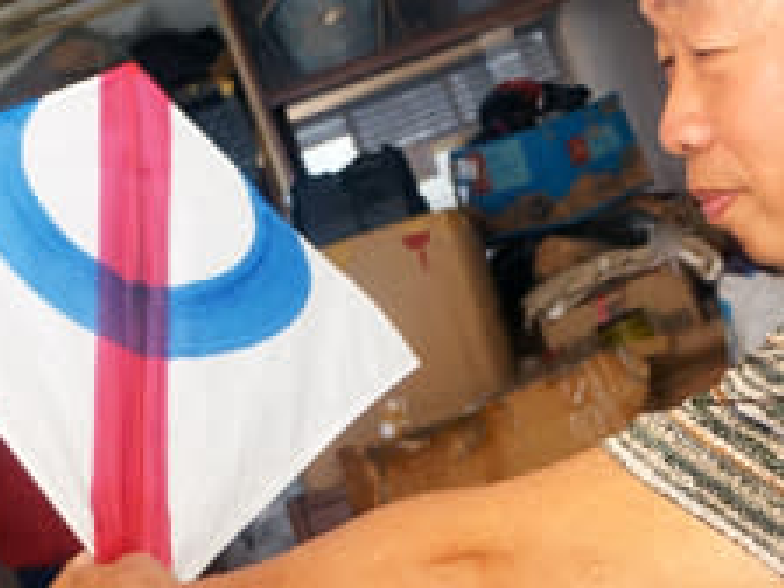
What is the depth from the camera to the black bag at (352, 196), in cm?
464.8
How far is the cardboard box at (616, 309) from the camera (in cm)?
413.7
